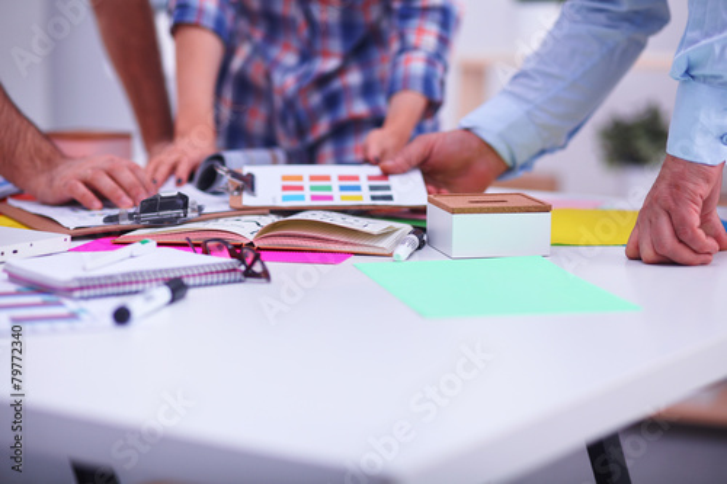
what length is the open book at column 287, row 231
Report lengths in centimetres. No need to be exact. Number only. 28
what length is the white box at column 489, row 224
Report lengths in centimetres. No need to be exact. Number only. 12
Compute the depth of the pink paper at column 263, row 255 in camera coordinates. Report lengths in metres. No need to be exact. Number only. 1.01
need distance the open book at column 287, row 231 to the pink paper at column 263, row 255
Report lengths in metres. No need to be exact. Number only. 0.04
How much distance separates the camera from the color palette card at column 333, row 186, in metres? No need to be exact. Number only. 1.16
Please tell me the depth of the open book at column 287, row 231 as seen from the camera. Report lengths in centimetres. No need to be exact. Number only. 103
